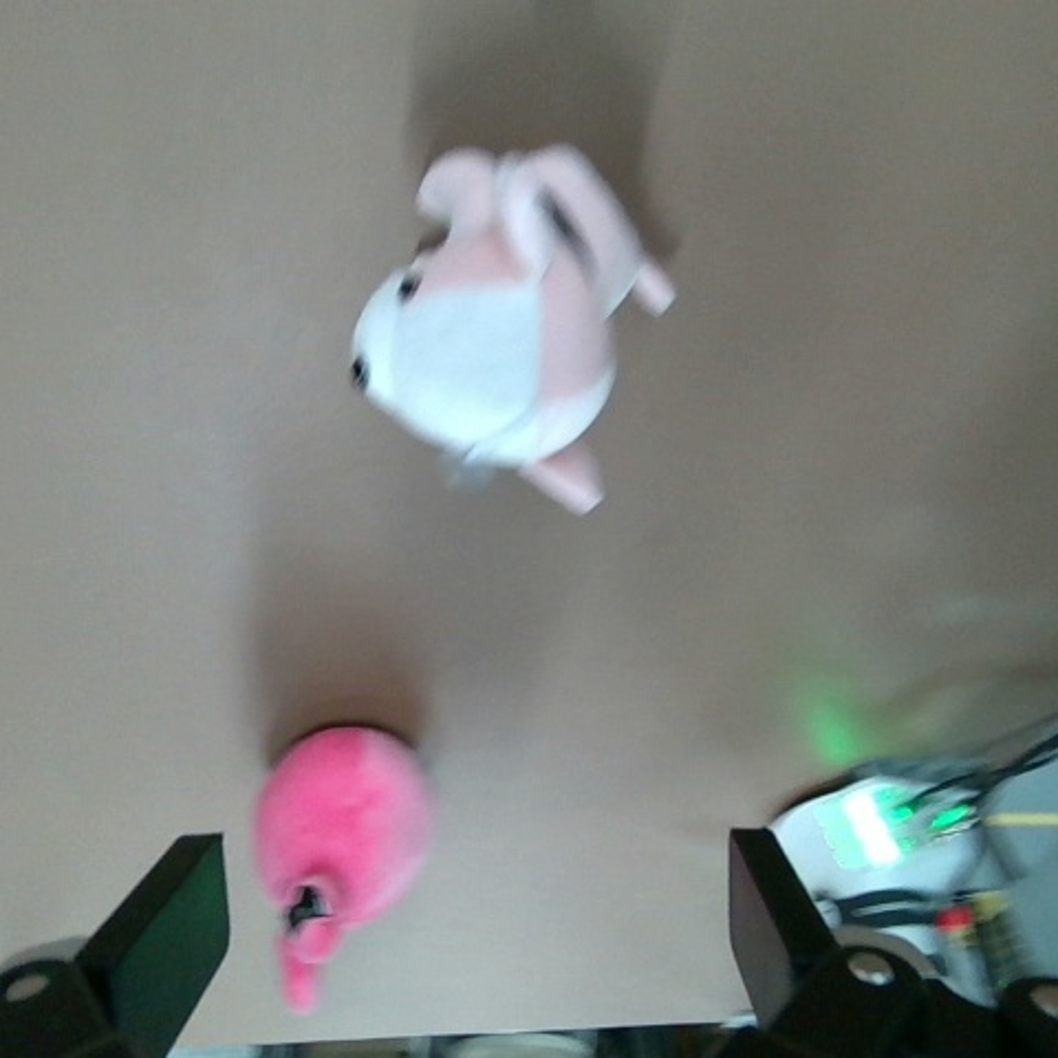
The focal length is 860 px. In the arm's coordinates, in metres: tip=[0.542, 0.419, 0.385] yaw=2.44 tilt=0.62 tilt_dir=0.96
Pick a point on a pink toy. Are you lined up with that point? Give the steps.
Pink toy: pixel (481, 347)
Spot straight below the gripper: (457, 268)
Gap right in the picture: about 0.008 m
Gap up in the picture: about -0.027 m
Picture right, in the arm's axes = (cos(yaw), sin(yaw)) = (cos(2.44), sin(2.44)) = (-0.764, 0.645)
Picture up, in the arm's axes = (-sin(yaw), cos(yaw)) = (-0.645, -0.764)
Move = gap right * picture right + gap up * picture up = 0.008 * (-0.764, 0.645) + (-0.027) * (-0.645, -0.764) = (0.011, 0.026) m
Target = tip + move = (0.542, 0.419) + (0.011, 0.026) = (0.553, 0.445) m
Length of the move = sqrt(0.011^2 + 0.026^2) = 0.028 m
Lined up (within 0.02 m)? 0.028 >= 0.02, so no
